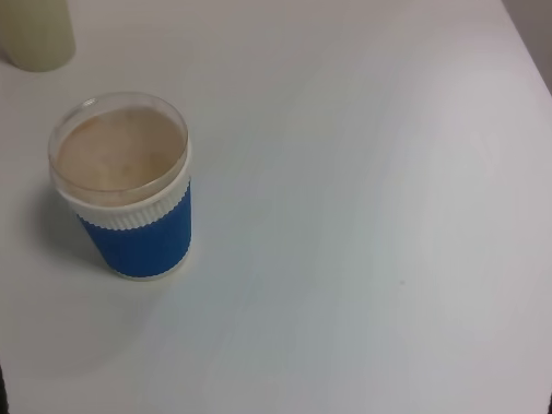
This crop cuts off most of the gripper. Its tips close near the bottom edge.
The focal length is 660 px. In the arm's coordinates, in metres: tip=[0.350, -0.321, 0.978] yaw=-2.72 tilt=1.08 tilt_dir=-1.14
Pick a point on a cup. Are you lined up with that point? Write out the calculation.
Cup: at (139, 226)
Where the gripper would land if lowered straight down: below the picture
Offset right in the picture ≈ -0.072 m
Offset up in the picture ≈ 0.174 m
Picture right, in the arm's axes = (cos(yaw), sin(yaw)) = (cos(-2.72), sin(-2.72)) = (-0.912, -0.409)
Picture up, in the arm's axes = (-sin(yaw), cos(yaw)) = (0.409, -0.912)
Move = offset right × picture right + offset up × picture up = -0.072 × (-0.912, -0.409) + 0.174 × (0.409, -0.912) = (0.137, -0.129) m
Target = tip + move = (0.350, -0.321) + (0.137, -0.129) = (0.487, -0.450) m
Length of the move = √(0.137² + (-0.129)²) = 0.188 m
Lined up (within 0.02 m)? 0.188 ≥ 0.02, so no
